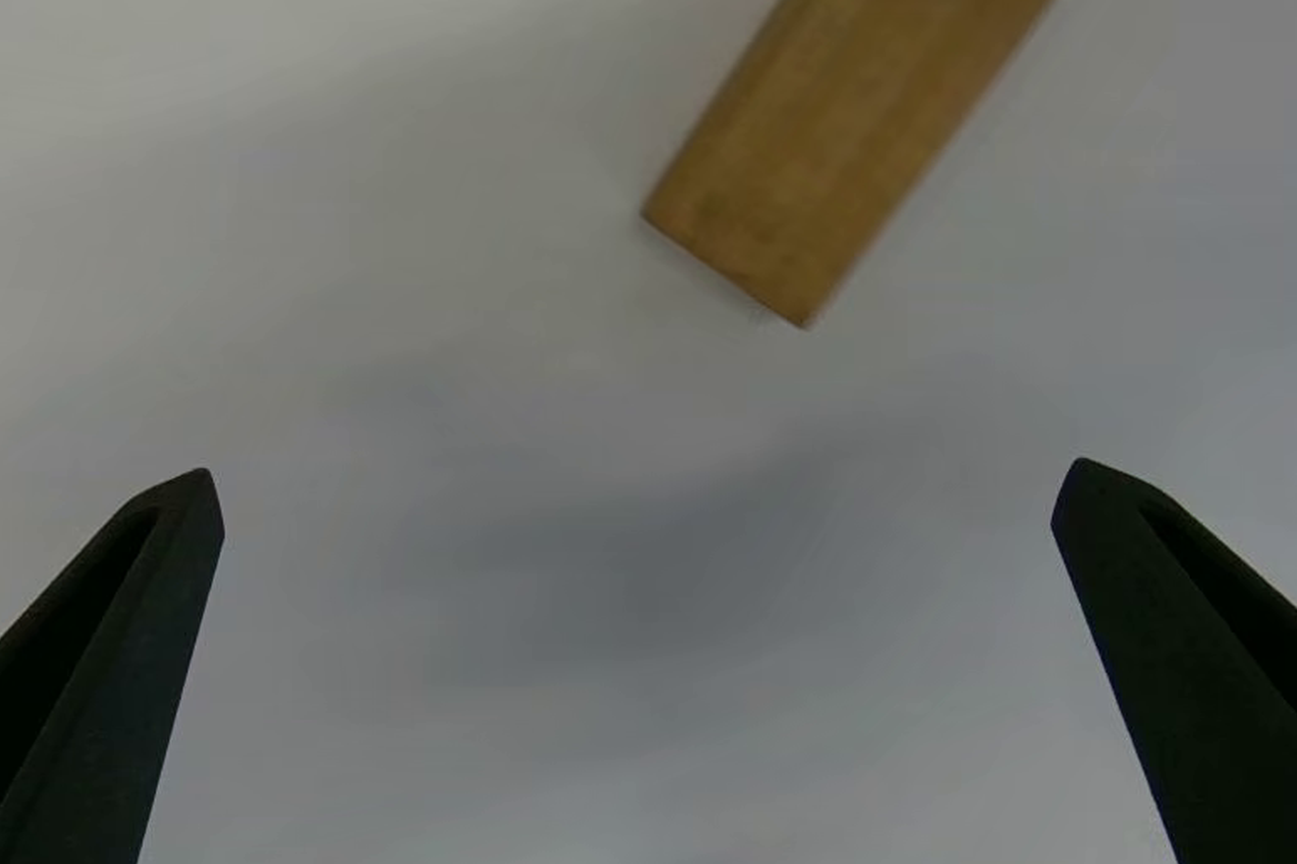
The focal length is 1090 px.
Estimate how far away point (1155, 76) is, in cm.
22.9
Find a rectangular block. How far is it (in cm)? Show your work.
Location: (901, 20)
Edge pixels: (764, 26), (937, 153)
Size in the image = √((937 − 764)² + (153 − 26)²) = 215 px
Actual size ≈ 4.1 cm
Depth = focal length × actual size / size in the image = 1090 × 4.1 / 215 = 20.8 cm
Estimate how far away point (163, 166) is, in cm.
21.2
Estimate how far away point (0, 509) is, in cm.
23.6
